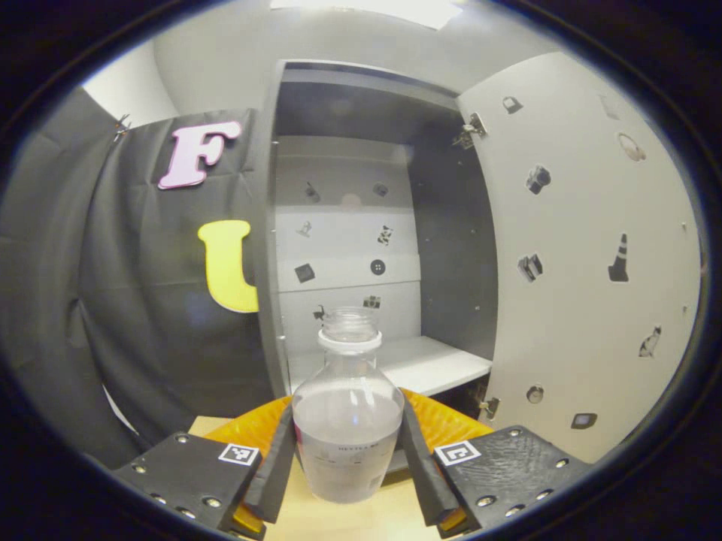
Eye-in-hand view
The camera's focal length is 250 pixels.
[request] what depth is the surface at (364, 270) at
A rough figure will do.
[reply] 63 centimeters
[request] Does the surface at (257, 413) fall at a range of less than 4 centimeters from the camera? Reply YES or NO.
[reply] NO
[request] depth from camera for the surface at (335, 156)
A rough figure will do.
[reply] 61 centimeters
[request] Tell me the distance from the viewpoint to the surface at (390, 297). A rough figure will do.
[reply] 65 centimeters
